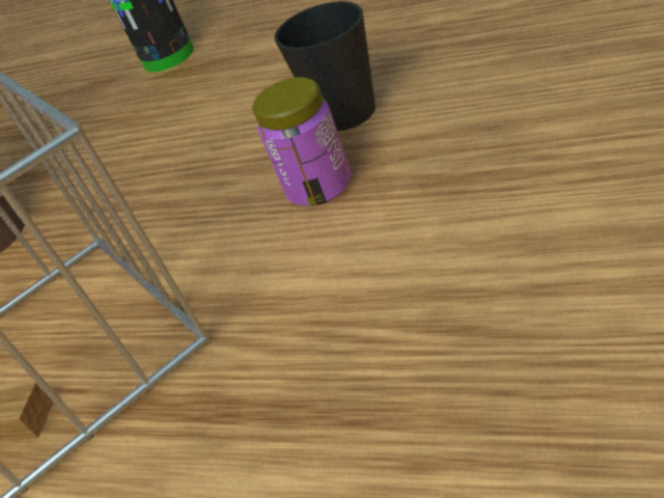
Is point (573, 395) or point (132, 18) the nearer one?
point (573, 395)

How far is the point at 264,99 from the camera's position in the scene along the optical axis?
59.5 cm

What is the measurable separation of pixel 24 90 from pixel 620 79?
0.478 m

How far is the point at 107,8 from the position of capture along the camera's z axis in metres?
1.152

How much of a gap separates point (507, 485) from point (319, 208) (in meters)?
0.299

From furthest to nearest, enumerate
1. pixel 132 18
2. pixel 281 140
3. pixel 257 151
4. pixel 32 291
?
1. pixel 132 18
2. pixel 257 151
3. pixel 32 291
4. pixel 281 140

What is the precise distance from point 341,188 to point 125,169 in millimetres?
269

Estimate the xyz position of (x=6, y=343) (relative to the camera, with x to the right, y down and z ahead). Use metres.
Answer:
(-0.195, 0.057, 0.446)

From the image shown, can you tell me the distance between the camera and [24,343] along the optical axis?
61.0cm

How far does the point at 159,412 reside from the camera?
513 mm

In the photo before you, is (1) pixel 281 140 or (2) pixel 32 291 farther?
(2) pixel 32 291

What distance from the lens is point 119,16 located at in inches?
34.91

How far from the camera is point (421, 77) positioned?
73.6 cm

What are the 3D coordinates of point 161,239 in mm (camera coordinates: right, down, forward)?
(-152, -9, 663)

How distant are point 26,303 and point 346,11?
38.9cm

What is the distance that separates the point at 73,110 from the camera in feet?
3.002

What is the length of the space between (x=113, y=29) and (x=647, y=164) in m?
0.804

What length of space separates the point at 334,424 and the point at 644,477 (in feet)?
0.588

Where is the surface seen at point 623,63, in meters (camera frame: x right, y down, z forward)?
(0.257, -0.164, 0.655)

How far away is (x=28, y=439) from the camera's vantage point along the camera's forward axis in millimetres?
530

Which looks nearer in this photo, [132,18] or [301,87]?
[301,87]

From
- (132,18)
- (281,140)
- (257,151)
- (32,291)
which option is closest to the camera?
(281,140)

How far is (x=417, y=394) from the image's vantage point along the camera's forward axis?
462mm
